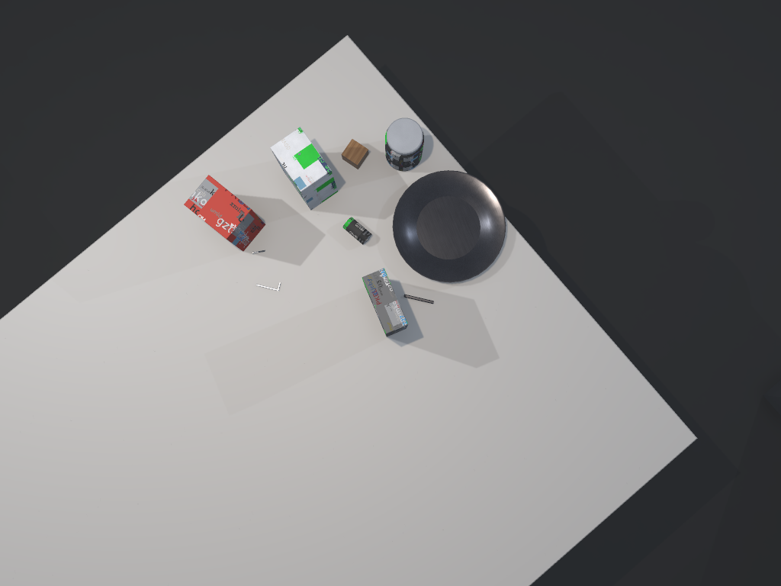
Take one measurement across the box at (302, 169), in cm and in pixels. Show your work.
True span ≈ 6.5 cm
Opposite edges: (289, 179), (321, 157)
Apparent span = √((321 − 289)² + (179 − 157)²) = 39 px
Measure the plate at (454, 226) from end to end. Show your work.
True span ≈ 20.8 cm
Opposite edges: (393, 226), (505, 226)
Apparent span = 505 − 393 = 112 px
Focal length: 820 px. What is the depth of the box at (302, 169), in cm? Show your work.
Distance from the camera = focal length × true span ÷ apparent span = 820 × 6.5 ÷ 39 = 136.7 cm
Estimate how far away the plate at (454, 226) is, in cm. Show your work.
Distance from the camera = focal length × true span ÷ apparent span = 820 × 20.8 ÷ 112 = 152.3 cm
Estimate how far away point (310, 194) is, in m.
1.421
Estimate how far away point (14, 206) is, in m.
2.308
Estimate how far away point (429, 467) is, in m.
1.493
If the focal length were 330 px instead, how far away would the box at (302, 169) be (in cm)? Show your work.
Distance from the camera = focal length × true span ÷ apparent span = 330 × 6.5 ÷ 39 = 55.0 cm
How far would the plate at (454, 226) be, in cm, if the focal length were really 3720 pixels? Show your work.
Distance from the camera = focal length × true span ÷ apparent span = 3720 × 20.8 ÷ 112 = 690.9 cm
